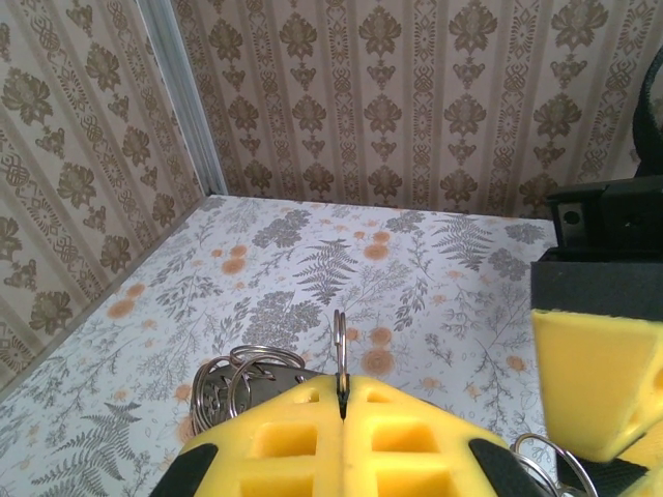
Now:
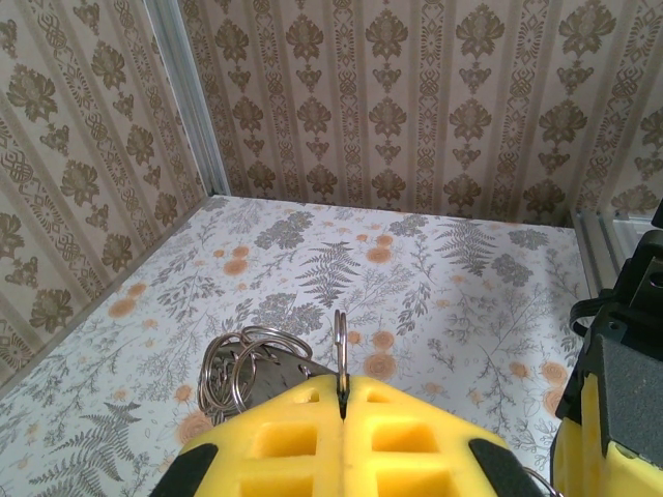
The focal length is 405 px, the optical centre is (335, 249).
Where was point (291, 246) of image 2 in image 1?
[289, 245]
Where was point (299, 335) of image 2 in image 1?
[297, 335]
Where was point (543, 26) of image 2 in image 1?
[535, 20]
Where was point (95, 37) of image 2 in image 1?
[89, 39]
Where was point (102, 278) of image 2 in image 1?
[100, 279]
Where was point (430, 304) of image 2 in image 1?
[427, 300]
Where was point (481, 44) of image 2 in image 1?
[474, 39]
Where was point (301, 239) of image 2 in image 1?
[299, 237]
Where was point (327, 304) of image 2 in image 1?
[325, 302]
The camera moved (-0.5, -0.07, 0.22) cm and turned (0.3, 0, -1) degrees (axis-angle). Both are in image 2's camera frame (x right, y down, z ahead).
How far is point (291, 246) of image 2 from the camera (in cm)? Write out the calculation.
In image 1: (289, 245)
Lens distortion: small
With the camera's turn undone = (289, 245) rotated by (-0.3, 0, 1) degrees = (289, 246)
Disparity in x = 289 - 291 = -2 px, too small to triangulate
Depth: about 70.3 cm
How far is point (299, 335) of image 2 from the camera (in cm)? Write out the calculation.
In image 1: (297, 335)
Lens distortion: small
With the camera's turn undone = (297, 335) rotated by (-0.3, 0, 1) degrees = (295, 337)
Disparity in x = 295 - 299 = -4 px, too small to triangulate
Depth: about 54.3 cm
